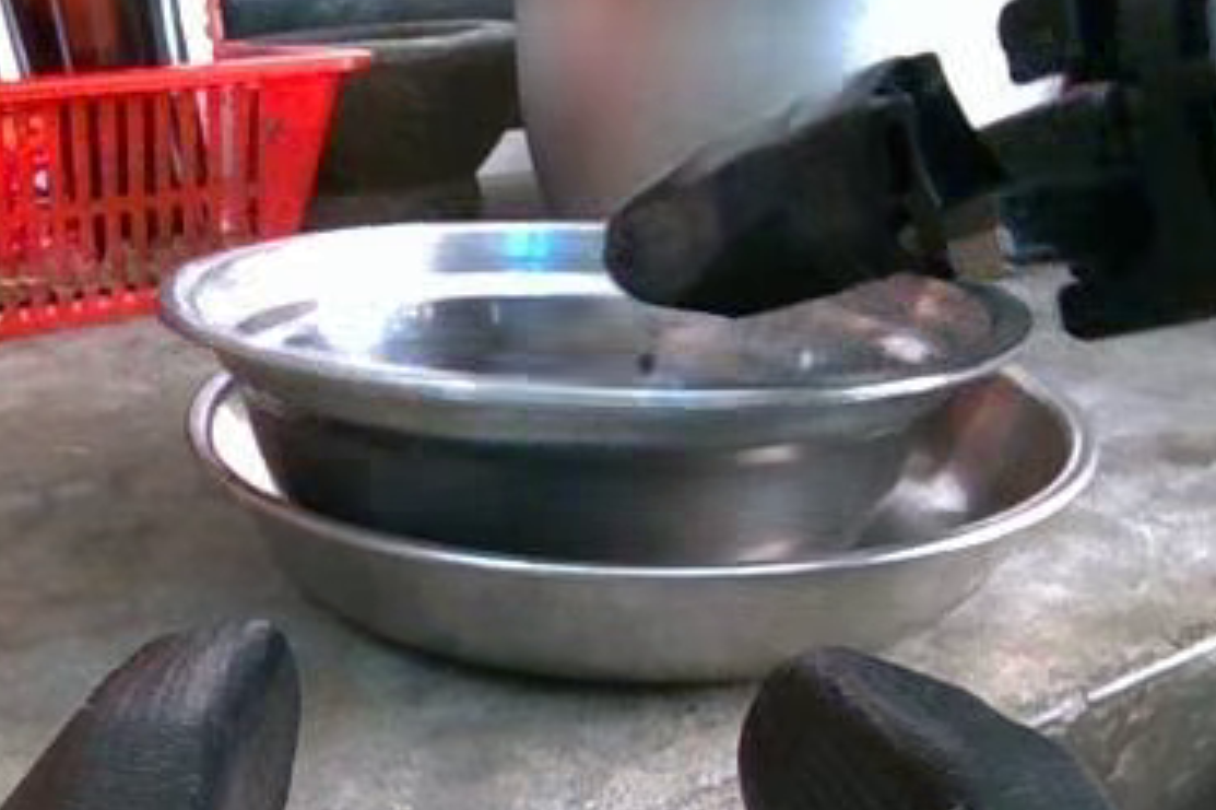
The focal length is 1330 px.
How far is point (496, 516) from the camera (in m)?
0.196
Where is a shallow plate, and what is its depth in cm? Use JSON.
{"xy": [447, 332], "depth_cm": 29.7}
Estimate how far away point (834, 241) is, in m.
0.216
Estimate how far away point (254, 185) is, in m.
0.455
